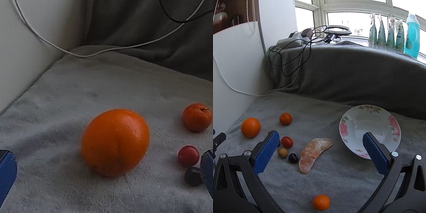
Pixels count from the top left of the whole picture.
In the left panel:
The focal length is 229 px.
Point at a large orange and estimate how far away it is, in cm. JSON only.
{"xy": [115, 141], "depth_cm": 20.2}
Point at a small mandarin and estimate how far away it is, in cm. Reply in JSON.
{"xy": [196, 116], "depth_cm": 28.5}
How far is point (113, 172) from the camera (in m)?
0.208
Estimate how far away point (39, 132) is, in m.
0.250
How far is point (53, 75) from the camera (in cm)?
34.9
